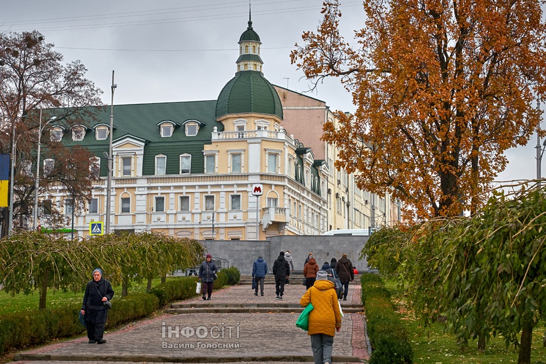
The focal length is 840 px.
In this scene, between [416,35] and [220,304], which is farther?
[220,304]

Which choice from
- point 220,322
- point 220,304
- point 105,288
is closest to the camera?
point 105,288

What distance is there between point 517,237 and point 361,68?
14.0 meters

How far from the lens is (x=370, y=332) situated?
59.5ft

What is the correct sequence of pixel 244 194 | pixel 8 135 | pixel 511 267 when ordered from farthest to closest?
pixel 244 194 → pixel 8 135 → pixel 511 267

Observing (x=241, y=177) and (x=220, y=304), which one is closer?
(x=220, y=304)

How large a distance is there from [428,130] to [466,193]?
1921 mm

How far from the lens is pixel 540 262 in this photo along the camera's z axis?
1030 cm

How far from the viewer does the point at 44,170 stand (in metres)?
48.7

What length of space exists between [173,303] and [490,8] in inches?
618

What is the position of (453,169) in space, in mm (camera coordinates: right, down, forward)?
(4650, -335, 21965)

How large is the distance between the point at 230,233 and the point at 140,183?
9198 mm

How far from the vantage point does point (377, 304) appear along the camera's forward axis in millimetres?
23729

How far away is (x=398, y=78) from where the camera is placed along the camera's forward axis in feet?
72.0

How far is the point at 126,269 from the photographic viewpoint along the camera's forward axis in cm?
2751

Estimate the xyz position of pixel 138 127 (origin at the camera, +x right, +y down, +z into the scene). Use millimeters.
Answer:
(-12473, -5023, 77726)

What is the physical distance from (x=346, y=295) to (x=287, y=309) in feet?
17.9

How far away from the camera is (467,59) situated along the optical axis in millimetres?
22499

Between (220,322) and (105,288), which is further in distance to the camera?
(220,322)

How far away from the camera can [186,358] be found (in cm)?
1702

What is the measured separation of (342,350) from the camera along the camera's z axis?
60.5 ft

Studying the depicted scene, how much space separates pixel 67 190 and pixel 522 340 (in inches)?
1358

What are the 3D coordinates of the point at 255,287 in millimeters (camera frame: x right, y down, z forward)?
(-759, 4541, 36324)
